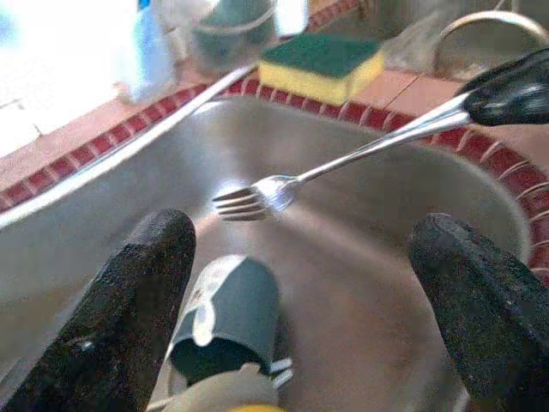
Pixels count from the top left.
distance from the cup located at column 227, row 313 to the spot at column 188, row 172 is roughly 6.8in
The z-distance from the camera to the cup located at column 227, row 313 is 9.9in.
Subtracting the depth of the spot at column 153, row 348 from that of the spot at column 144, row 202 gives 10.7in.
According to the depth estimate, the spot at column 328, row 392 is 10.9in from the camera.
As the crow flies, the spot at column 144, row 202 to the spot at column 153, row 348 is 11.5in.
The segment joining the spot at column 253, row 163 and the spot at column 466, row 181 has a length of 8.6in.
